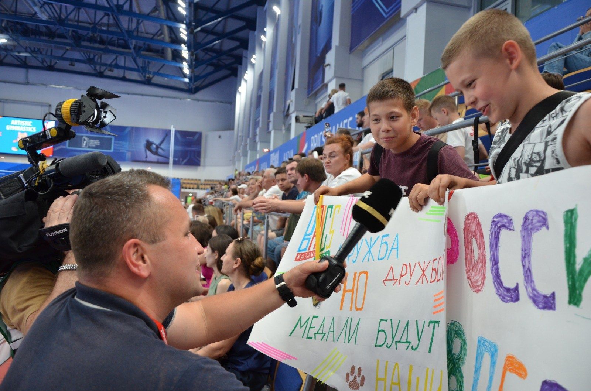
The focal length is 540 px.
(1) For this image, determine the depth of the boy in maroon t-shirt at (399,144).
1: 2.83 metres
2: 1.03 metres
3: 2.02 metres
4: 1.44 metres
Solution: 3
